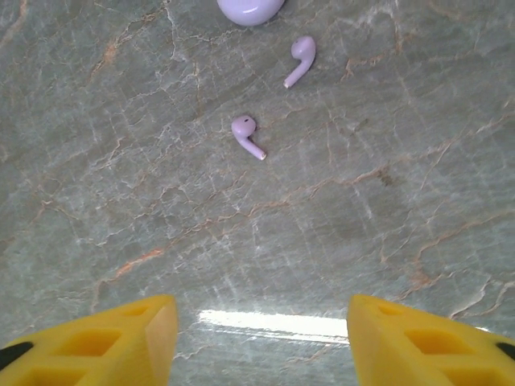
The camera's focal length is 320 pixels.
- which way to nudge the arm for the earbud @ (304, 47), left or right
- right
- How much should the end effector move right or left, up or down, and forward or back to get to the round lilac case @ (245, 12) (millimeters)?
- 10 mm left, 87 mm up, 160 mm forward
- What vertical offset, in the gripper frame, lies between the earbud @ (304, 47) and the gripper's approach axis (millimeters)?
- 67 mm up
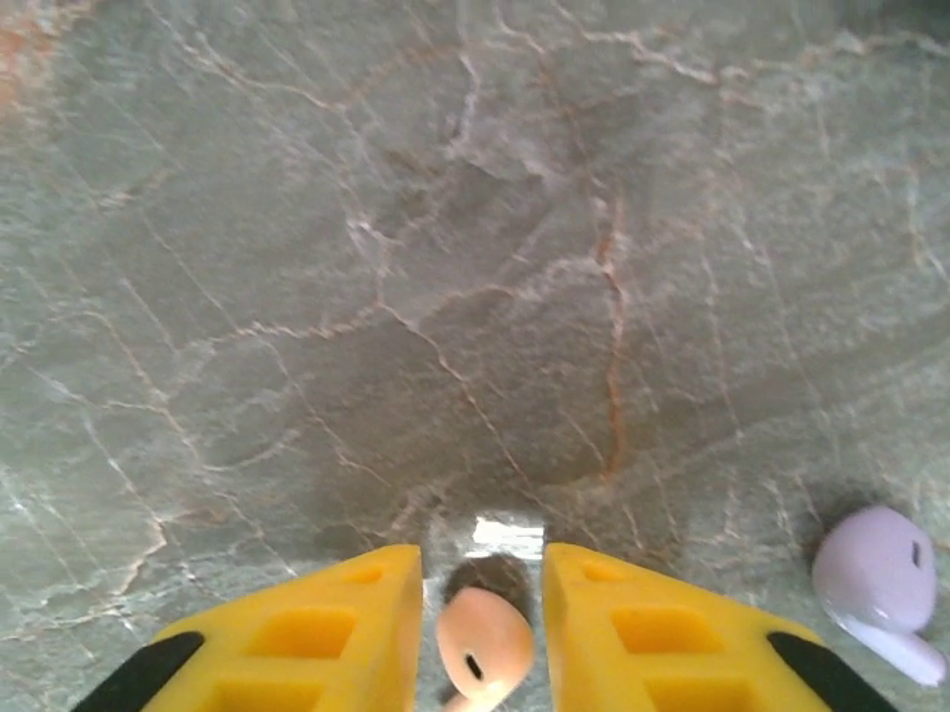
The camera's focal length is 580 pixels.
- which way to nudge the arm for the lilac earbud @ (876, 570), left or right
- right
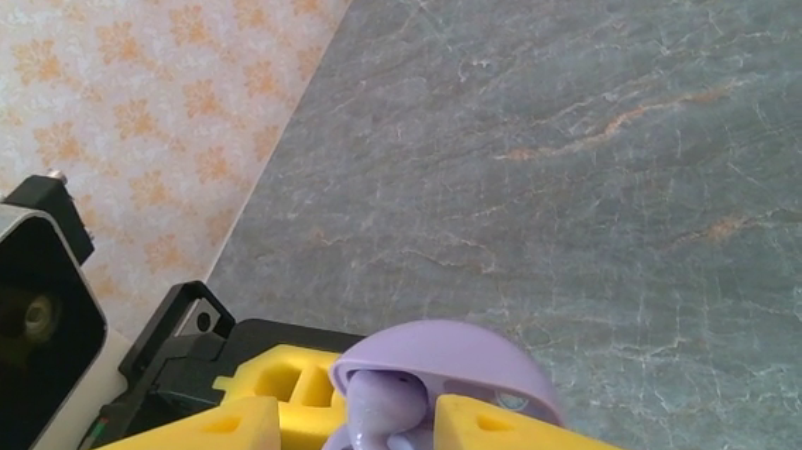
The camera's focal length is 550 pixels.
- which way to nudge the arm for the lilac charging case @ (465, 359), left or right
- right
